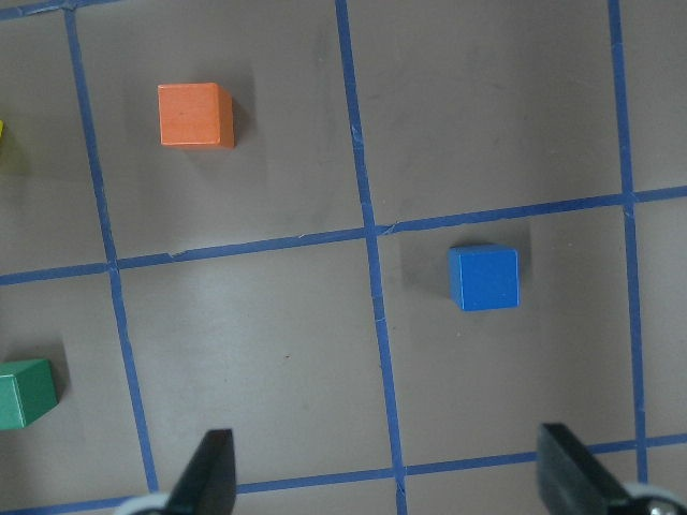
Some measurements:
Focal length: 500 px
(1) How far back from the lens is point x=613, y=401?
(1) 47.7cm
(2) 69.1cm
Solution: 1
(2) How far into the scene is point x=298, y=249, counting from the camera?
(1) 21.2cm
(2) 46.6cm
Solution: 2
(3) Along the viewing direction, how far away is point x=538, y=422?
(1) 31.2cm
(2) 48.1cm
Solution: 2
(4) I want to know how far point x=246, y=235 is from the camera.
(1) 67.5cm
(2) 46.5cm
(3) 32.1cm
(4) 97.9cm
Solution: 2
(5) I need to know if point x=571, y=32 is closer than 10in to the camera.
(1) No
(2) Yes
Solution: 1
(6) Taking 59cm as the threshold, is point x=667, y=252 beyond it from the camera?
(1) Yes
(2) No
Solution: 2
